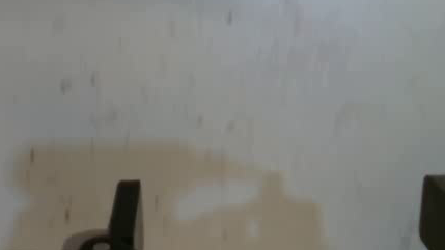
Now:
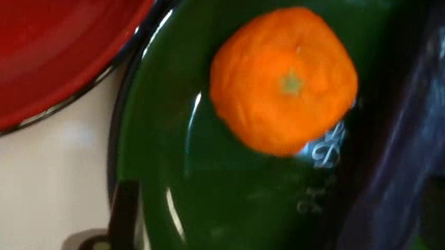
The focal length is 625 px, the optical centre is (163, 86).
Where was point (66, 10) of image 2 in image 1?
out of view
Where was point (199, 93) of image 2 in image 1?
out of view
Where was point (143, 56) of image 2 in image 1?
out of view
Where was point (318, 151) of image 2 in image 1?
out of view
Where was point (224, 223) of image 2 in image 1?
out of view
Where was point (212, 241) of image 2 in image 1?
out of view
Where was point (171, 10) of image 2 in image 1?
out of view
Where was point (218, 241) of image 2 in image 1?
out of view
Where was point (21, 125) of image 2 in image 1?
out of view
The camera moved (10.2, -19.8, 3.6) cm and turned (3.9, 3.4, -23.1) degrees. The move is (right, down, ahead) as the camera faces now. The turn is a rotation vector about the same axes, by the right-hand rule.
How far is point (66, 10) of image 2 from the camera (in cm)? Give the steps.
In image 1: out of view, so can't triangulate
Depth ≈ 30.9 cm
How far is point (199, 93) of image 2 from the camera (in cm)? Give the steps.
In image 1: out of view, so can't triangulate
Depth ≈ 30.7 cm
